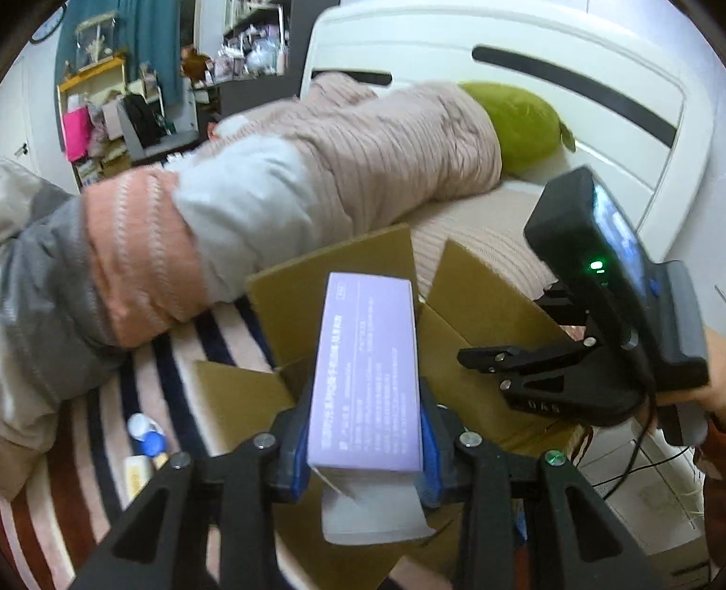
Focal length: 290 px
the depth at the striped blanket at x=188, y=349?
The depth is 32.5 cm.
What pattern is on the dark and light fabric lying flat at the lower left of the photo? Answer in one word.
Stripes
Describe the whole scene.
In a bedroom, a black gripper holds a pale purple box with printed text above an open cardboard box, and a hand at the right holds another black device with a small green light. Behind them is a bed with a white headboard, rumpled bedding and a green cushion or plush. Teal curtains, shelves and a pink item can be seen in the background at the upper left.
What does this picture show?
A black gripper holds a pale purple box over an open cardboard box in a bedroom, while another black handheld device is visible on the right.
